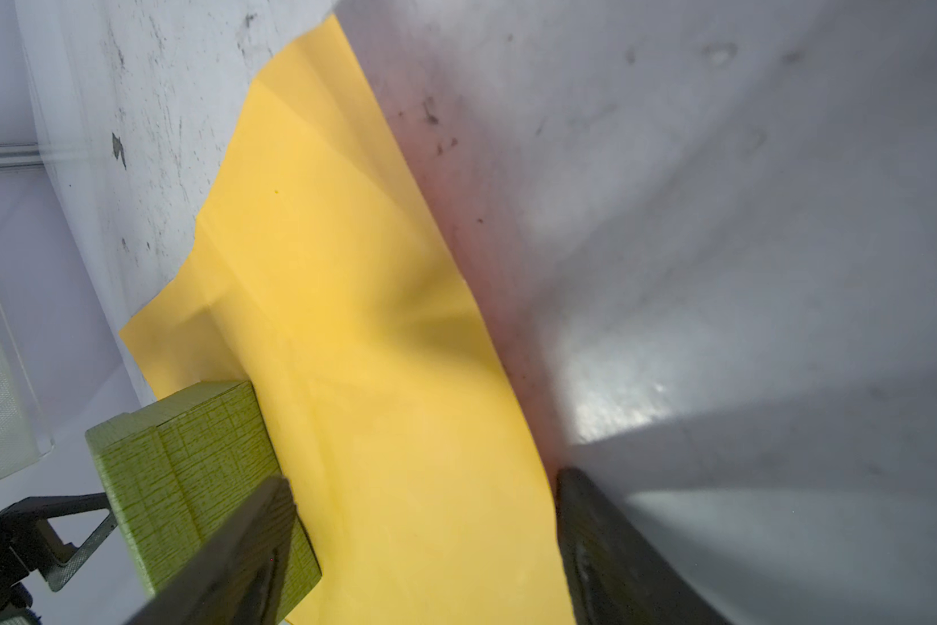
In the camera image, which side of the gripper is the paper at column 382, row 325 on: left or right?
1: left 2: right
1
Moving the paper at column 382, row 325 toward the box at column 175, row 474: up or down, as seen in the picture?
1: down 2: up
1
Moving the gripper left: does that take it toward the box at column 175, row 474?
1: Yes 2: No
1
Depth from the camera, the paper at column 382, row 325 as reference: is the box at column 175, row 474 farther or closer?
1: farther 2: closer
1
